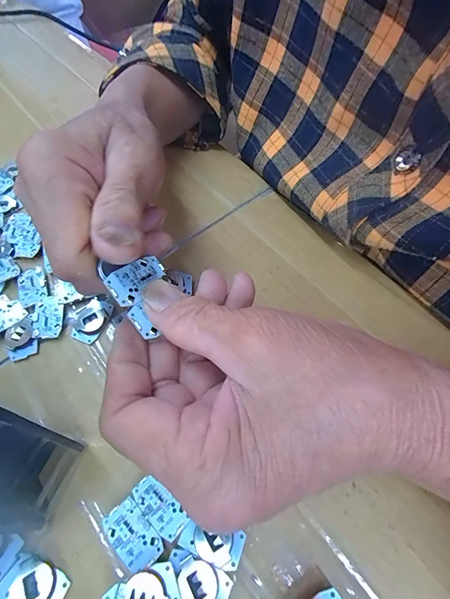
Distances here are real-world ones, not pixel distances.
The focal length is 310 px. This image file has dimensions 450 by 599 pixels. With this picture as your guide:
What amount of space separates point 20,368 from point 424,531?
240mm

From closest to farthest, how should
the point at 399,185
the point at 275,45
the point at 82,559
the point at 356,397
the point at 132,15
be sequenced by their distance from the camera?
1. the point at 356,397
2. the point at 82,559
3. the point at 399,185
4. the point at 275,45
5. the point at 132,15

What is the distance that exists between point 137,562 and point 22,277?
0.606 ft

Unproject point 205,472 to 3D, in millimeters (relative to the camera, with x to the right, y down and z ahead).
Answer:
(-6, 51, 90)

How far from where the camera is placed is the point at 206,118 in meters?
0.286

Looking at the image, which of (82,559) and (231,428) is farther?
(82,559)

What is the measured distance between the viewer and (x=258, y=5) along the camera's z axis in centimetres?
21.6

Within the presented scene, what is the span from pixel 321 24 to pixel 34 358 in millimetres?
270

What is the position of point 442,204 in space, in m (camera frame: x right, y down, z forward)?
(0.116, -0.051, 0.168)

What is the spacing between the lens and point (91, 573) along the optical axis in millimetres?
141

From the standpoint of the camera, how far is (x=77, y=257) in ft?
0.437

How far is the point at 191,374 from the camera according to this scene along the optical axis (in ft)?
0.468

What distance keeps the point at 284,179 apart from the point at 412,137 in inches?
3.40

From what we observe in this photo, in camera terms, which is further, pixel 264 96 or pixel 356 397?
pixel 264 96

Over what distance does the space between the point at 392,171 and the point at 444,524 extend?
7.46 inches

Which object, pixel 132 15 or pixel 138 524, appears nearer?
pixel 138 524

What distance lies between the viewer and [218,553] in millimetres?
136

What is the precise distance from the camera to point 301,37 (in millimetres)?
210

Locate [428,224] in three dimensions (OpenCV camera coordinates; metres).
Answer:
(0.106, -0.039, 0.165)

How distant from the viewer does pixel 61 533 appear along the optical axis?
0.482 ft

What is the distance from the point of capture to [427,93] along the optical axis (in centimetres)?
15.2

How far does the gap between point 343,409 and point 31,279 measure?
0.214 meters

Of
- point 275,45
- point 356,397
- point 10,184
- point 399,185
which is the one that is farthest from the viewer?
point 10,184
